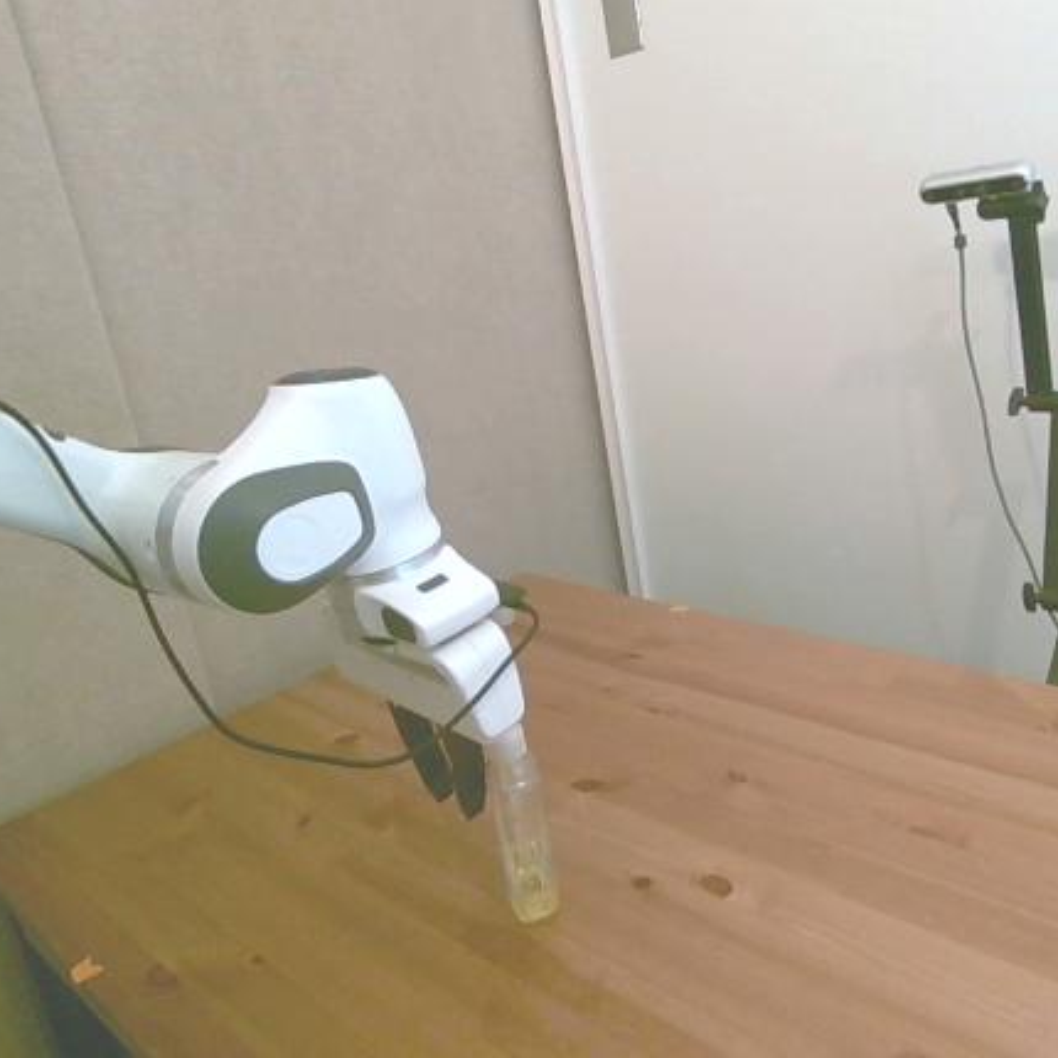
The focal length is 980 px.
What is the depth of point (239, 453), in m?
0.584
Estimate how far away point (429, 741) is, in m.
0.757
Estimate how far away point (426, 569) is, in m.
0.665
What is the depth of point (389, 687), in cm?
72.2
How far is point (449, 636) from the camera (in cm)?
63.3
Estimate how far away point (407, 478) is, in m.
0.650
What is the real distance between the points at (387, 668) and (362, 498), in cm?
16.3
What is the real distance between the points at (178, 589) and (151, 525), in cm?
4.1
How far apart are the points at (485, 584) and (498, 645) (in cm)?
4.2
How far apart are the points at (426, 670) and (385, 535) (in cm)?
10.3
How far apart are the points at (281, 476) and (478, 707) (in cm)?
19.4
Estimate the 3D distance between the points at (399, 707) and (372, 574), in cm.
14.7
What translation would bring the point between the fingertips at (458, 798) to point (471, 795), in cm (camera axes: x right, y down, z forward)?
1.6, -1.2, -3.1
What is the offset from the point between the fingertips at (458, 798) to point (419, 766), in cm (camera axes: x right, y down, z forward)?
-3.1, -2.4, 0.1
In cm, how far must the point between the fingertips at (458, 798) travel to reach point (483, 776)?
4.4
